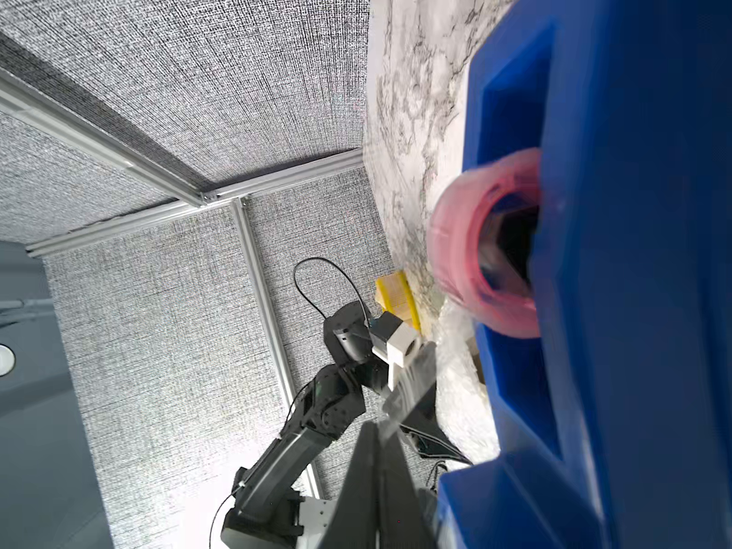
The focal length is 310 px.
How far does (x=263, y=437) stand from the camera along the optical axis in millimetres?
860

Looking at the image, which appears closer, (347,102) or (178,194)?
(347,102)

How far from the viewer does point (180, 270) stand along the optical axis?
876 millimetres

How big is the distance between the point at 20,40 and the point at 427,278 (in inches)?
22.67

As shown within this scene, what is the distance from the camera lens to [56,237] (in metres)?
0.859

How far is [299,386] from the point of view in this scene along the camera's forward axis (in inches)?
34.30

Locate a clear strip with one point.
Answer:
[405,384]

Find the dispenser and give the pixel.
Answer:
(663,285)

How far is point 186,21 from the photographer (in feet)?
1.286

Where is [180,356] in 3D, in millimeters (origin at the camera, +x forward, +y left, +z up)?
(866, 503, -207)

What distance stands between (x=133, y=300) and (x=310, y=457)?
72.2cm

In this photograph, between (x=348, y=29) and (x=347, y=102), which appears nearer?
(x=348, y=29)

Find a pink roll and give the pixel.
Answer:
(482,247)

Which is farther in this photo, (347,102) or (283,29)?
(347,102)

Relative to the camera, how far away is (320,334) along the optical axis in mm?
879

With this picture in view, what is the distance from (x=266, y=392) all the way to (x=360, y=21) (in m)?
0.815

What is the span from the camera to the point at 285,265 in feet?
2.905

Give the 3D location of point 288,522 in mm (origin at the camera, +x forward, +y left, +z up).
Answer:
(500, 121, -366)

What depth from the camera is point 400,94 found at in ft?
1.183

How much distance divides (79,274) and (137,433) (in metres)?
0.428
